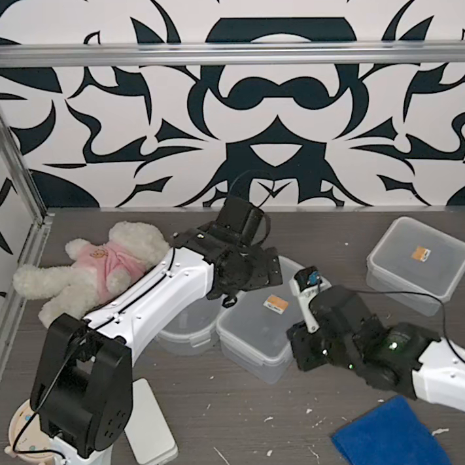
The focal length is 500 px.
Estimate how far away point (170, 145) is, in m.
1.133
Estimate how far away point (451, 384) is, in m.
0.535
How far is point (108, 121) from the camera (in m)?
1.076
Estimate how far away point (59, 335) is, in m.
0.506
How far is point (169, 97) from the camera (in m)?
1.034
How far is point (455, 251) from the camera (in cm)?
106.0
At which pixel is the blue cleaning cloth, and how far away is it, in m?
(395, 452), 0.851 m
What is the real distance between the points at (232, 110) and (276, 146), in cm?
13.3
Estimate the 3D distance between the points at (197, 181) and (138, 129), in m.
0.187
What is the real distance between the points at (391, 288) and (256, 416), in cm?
37.9
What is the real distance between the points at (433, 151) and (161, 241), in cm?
65.5
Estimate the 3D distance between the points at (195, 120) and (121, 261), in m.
0.346
